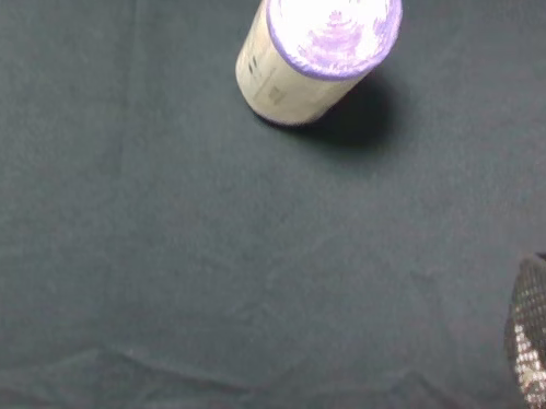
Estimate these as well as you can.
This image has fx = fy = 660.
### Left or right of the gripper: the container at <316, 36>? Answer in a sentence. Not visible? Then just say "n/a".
In this image, the container at <316, 36> sits on the gripper's right.

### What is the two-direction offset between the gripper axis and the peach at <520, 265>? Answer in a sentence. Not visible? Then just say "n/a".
n/a

